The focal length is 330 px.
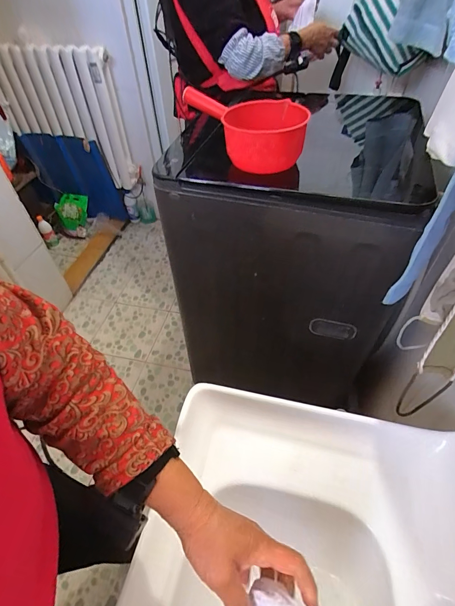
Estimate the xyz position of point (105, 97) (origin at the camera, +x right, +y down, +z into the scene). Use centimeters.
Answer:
(-50.3, -84.7, 134.9)

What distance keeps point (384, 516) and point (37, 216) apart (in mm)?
1873

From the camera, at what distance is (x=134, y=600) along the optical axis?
0.426 m

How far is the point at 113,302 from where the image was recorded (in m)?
1.627

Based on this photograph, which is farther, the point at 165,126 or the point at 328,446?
the point at 165,126

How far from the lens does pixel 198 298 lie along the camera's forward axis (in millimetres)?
847

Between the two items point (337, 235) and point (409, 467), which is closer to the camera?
point (409, 467)

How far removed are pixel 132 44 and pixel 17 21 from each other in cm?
44.4

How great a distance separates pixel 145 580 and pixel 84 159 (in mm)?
1651

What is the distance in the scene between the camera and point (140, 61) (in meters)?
1.246

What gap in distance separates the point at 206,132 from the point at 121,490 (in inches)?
38.59

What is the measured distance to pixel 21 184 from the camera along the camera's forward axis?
5.601 ft

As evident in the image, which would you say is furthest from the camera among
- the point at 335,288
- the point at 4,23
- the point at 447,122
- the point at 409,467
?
the point at 4,23

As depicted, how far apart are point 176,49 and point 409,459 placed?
1185mm

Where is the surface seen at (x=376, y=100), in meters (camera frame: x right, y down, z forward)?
(0.475, -0.647, 1.047)

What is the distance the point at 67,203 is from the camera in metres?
1.739

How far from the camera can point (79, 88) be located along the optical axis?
1.350 m

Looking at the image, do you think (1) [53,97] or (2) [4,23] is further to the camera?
(1) [53,97]

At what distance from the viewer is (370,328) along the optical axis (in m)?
0.778

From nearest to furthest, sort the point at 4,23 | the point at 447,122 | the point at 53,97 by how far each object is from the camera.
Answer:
the point at 447,122 < the point at 4,23 < the point at 53,97

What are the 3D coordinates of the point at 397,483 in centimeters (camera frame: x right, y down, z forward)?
(26.1, 27.8, 50.3)

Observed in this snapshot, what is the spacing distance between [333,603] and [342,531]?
100 millimetres

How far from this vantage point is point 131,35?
3.868 feet
